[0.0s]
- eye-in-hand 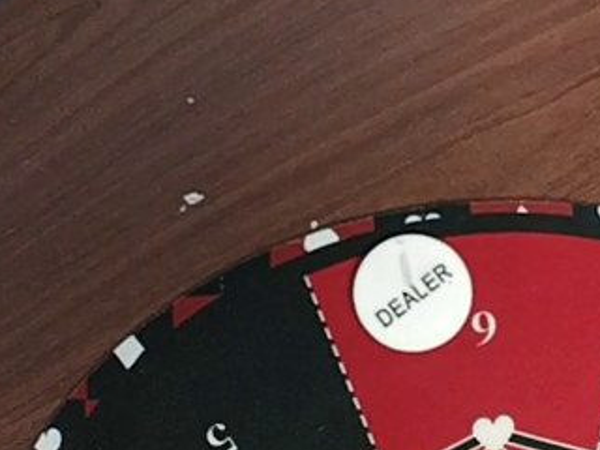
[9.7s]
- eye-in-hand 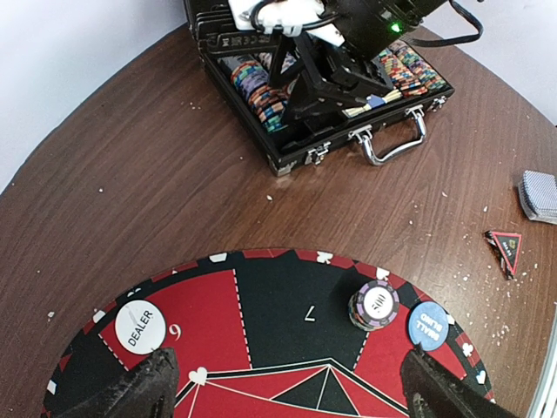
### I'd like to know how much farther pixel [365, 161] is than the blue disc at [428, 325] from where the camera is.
Approx. 6.6 centimeters

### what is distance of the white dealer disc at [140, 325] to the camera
Approx. 21.9 centimeters

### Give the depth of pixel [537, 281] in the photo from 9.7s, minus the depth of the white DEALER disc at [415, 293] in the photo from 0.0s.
4.2 centimeters

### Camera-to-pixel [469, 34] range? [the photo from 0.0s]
Approx. 28.0 centimeters

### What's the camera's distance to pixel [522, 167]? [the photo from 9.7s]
Approx. 36.1 centimeters

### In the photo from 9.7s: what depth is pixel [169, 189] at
Approx. 27.4 centimeters

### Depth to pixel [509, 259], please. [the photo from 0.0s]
Approx. 24.9 centimeters

